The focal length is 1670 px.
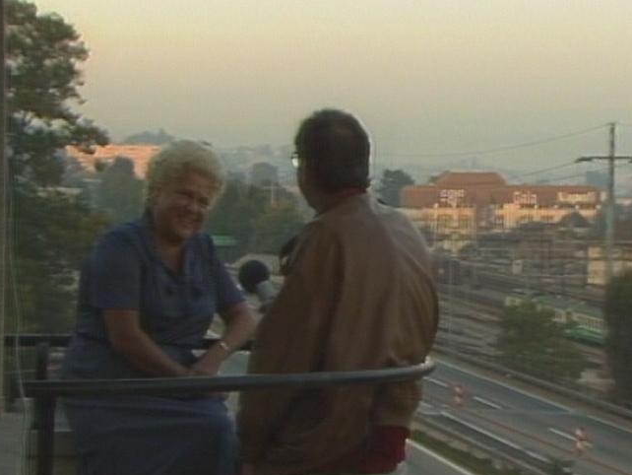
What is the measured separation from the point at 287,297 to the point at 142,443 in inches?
22.5

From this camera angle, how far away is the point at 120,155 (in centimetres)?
540

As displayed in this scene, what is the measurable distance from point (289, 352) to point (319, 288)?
21cm

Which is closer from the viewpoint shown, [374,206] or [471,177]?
[374,206]

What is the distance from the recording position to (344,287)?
3.95m

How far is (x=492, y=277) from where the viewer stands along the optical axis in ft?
35.2

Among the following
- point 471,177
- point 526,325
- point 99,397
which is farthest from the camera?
point 526,325

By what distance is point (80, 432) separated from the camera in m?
4.24

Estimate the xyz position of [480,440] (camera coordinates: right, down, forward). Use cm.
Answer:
(114, 139, 1150)

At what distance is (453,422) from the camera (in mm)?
11566

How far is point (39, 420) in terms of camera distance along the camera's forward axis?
3.81 m

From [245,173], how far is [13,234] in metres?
1.30

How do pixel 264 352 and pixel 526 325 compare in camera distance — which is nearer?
pixel 264 352

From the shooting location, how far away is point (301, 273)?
156 inches

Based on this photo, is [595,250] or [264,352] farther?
[595,250]

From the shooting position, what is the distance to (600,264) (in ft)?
41.5

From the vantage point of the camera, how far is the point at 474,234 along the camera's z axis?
31.6ft

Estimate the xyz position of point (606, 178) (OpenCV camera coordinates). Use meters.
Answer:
(2.20, -0.44, 12.63)

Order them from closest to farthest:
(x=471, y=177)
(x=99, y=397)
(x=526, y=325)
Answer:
(x=99, y=397) < (x=471, y=177) < (x=526, y=325)

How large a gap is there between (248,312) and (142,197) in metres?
0.48

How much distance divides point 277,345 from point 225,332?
68cm

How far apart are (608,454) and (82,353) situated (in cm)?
928

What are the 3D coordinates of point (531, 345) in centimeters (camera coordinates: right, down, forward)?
(152, 76, 1182)
